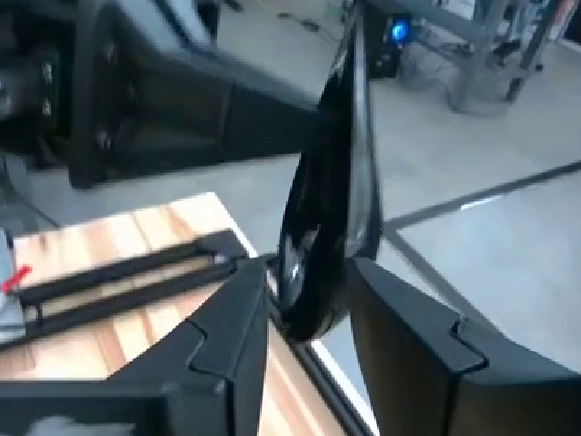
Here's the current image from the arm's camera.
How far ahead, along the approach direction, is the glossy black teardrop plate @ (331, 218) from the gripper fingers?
roughly 24mm

